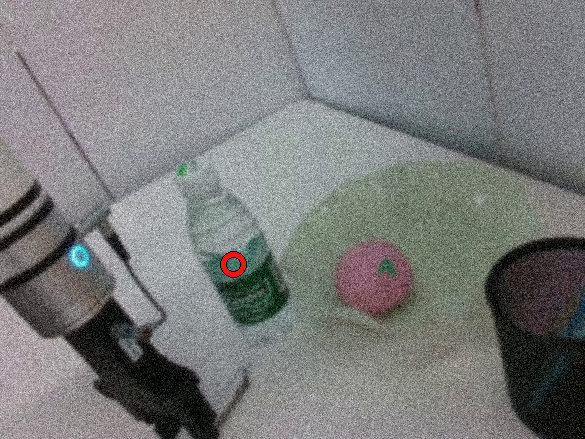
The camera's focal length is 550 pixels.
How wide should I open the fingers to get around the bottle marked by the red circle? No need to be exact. 2 inches
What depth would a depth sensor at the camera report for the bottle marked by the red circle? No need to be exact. 18 inches
